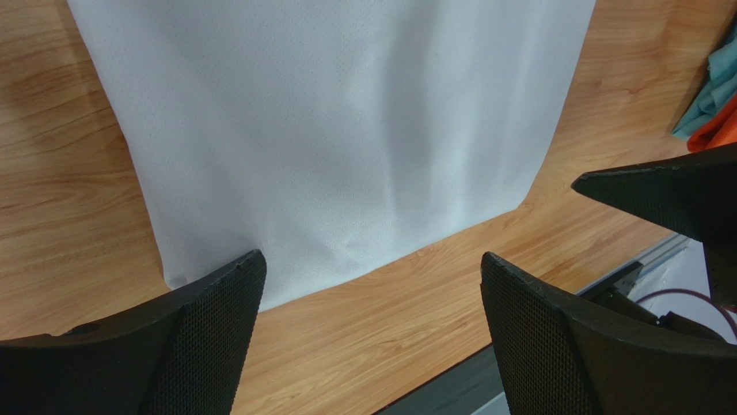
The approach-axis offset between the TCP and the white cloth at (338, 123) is 0.047 metres.
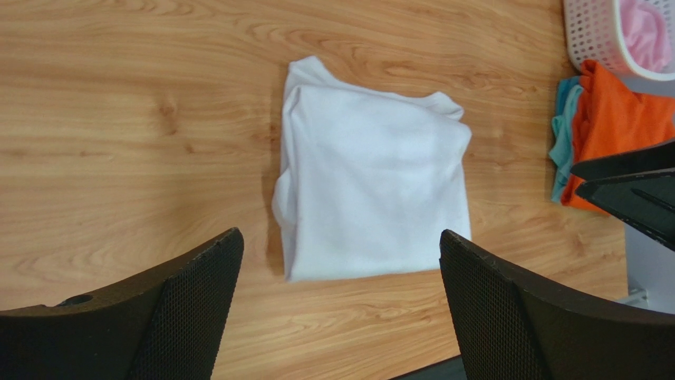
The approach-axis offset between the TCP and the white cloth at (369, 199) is 0.133 metres.
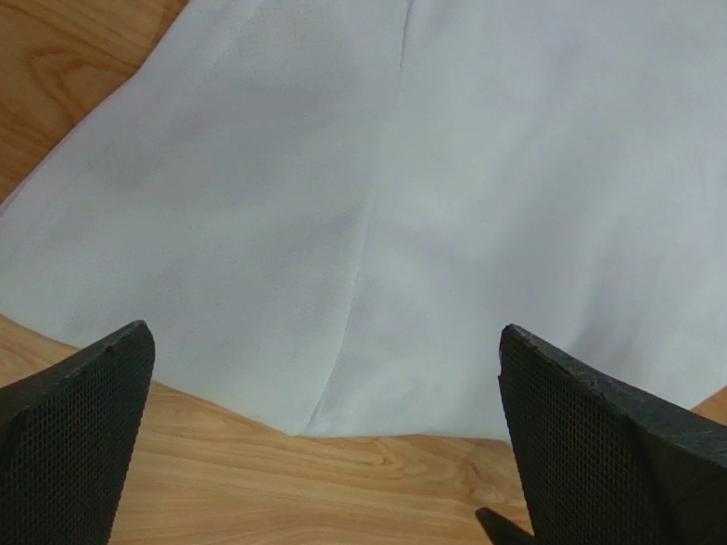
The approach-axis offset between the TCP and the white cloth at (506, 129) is 0.127 metres.
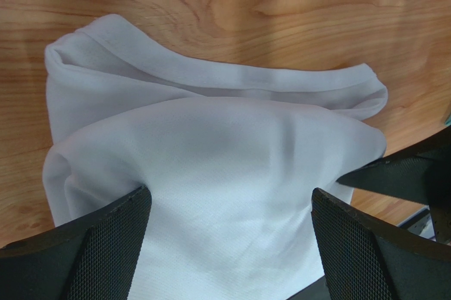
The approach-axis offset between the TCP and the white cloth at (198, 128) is 0.018 metres.
